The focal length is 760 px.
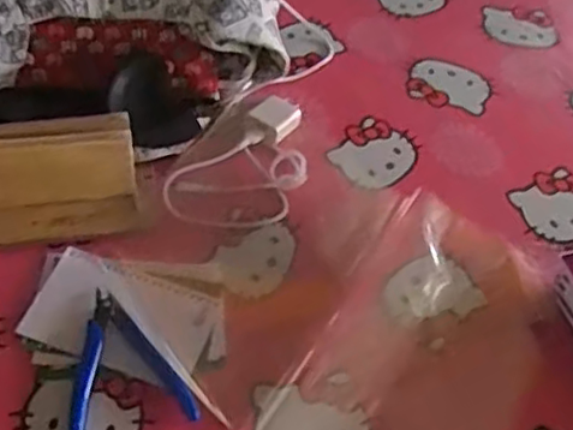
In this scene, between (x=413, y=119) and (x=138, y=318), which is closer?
(x=138, y=318)

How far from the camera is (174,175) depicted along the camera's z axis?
630mm

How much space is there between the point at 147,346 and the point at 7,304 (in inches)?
4.38

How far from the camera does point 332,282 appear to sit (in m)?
0.598

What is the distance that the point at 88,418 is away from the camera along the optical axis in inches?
20.13

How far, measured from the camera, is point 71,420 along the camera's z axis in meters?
0.512

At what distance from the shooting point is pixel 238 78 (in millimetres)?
718

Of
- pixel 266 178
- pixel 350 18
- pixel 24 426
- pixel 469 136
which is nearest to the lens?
pixel 24 426

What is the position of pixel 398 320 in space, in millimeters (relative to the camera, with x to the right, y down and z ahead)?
(84, 79, 578)

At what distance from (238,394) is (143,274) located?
0.399 ft

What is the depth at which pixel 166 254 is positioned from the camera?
59.7cm

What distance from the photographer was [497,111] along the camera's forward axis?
0.742m

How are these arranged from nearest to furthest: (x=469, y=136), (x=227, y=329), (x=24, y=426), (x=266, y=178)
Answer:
(x=24, y=426)
(x=227, y=329)
(x=266, y=178)
(x=469, y=136)

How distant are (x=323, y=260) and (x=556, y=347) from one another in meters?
0.186

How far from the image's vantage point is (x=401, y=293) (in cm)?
59.1

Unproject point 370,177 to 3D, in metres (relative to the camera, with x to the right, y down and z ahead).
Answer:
(0.074, -0.034, 0.673)

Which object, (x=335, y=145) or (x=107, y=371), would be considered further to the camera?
(x=335, y=145)

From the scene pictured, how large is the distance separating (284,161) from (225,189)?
56mm

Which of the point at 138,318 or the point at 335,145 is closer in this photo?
the point at 138,318

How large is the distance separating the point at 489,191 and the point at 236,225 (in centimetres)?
22.3

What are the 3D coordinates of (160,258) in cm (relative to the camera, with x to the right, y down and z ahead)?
(-9.9, 3.4, 59.4)

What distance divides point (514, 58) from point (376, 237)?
0.993 feet

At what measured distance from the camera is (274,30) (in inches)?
27.19
